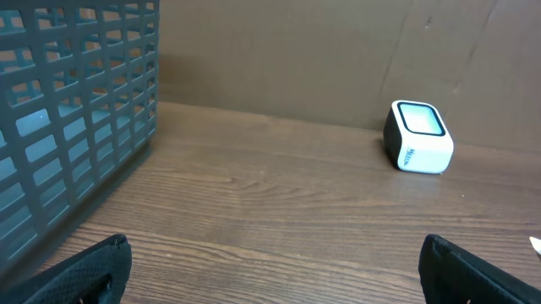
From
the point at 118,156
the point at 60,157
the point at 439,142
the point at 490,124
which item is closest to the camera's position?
the point at 60,157

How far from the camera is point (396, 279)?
0.283 meters

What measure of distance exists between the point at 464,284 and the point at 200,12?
0.607 m

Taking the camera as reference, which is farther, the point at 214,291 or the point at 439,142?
the point at 439,142

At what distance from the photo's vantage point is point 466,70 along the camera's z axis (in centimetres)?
53.6

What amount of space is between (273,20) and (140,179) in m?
0.385

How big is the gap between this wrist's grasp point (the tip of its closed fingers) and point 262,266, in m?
0.204

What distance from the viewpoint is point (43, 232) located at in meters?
0.235

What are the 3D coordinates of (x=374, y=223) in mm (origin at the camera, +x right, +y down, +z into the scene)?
(133, 92, 355)

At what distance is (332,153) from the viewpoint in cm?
50.4

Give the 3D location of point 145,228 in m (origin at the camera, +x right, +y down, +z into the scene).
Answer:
(-0.141, 0.085, 0.308)

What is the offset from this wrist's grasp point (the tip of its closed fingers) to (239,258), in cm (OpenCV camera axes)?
(-3.2, 7.7, 19.2)

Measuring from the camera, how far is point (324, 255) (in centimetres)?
30.2

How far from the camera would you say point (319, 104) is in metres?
0.608

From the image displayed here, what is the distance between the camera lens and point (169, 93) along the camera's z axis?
64.2 centimetres

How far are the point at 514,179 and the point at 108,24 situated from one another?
659mm

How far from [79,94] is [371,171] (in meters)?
0.413

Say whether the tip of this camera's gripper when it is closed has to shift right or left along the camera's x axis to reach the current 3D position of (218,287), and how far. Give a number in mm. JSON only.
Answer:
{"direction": "left", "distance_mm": 49}

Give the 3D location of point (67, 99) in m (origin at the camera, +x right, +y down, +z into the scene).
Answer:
(-0.184, -0.048, 0.245)

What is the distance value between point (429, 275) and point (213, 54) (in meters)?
0.587

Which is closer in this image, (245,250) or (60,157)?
(60,157)

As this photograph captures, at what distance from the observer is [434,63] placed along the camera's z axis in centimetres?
53.7

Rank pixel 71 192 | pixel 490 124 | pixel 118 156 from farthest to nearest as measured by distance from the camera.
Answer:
pixel 490 124 > pixel 118 156 > pixel 71 192

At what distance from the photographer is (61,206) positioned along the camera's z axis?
0.250 meters

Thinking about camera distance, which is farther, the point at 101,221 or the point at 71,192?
the point at 101,221

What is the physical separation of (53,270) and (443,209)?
1.483 ft

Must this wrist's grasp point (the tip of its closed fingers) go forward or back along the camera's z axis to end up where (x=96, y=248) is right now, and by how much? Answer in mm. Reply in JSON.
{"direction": "back", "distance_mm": 21}
